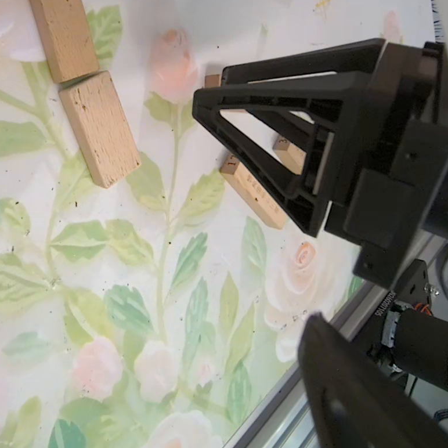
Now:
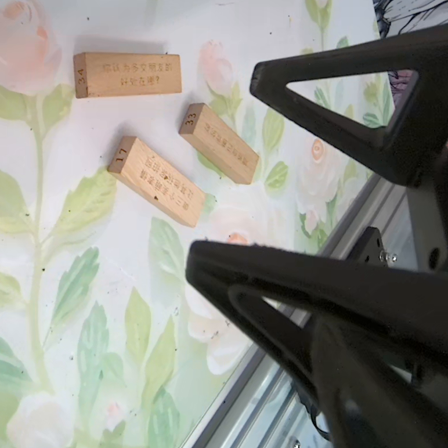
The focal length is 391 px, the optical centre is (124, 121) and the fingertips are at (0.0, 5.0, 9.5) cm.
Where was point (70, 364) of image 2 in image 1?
[180, 323]
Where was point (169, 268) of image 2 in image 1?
[255, 262]
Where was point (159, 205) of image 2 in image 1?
[255, 206]
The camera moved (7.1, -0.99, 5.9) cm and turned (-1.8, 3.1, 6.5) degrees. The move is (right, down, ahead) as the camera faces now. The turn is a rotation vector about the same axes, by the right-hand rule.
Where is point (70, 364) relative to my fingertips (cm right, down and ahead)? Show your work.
Match in image 1: (180, 323)
Lens distortion: small
With the camera's turn undone = (180, 323) rotated by (1.8, -3.1, -6.5) degrees = (179, 300)
Parallax in x = 179 − 70 = 109 px
Pixels from centre = 179 − 124 = 55 px
Depth = (focal length × move right − pixels from centre × move ahead) ÷ parallax = (391 × 7.1 − 55 × 5.9) ÷ 109 = (2776.1 − 324.5) ÷ 109 = 2451.6 ÷ 109 = 22.5 cm
Right of the camera ≈ -3.1 cm
Down from the camera ≈ 13.1 cm
From the fingertips = (right, down, depth) − fingertips = (-3.1, 13.1, 22.5) − (0.0, 5.0, 9.5) = (-3.1, 8.1, 13.0) cm
If I closed now, would that point be between the fingertips? no
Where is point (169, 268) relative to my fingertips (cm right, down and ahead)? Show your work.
Match in image 1: (255, 262)
Lens distortion: small
With the camera's turn undone = (255, 262) rotated by (1.8, -3.1, -6.5) degrees = (245, 232)
Parallax in x = 245 − 169 = 76 px
Pixels from centre = 245 − 124 = 121 px
Depth = (focal length × move right − pixels from centre × move ahead) ÷ parallax = (391 × 7.1 − 121 × 5.9) ÷ 76 = (2776.1 − 713.9) ÷ 76 = 2062.2 ÷ 76 = 27.1 cm
Right of the camera ≈ 3.2 cm
Down from the camera ≈ 9.6 cm
From the fingertips = (right, down, depth) − fingertips = (3.2, 9.6, 27.1) − (0.0, 5.0, 9.5) = (3.2, 4.6, 17.6) cm
If I closed now, would that point be between the fingertips? no
